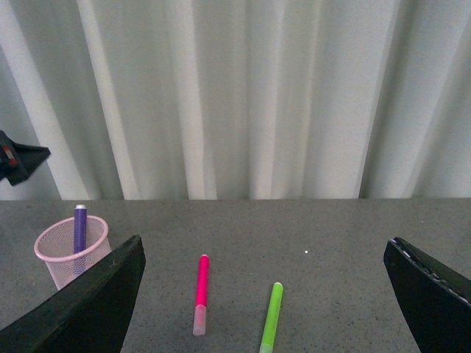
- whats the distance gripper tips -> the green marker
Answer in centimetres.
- Approximately 34.5 centimetres
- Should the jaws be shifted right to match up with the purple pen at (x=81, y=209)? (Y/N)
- N
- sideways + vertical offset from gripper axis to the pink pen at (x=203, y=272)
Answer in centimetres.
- 5.8 centimetres left; 27.6 centimetres down
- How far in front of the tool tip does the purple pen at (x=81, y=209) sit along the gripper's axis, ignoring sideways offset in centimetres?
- Approximately 26.8 centimetres
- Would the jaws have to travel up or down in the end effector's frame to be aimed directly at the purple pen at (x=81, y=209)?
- Down
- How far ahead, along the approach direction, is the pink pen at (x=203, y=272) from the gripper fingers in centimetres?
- Approximately 24.0 centimetres
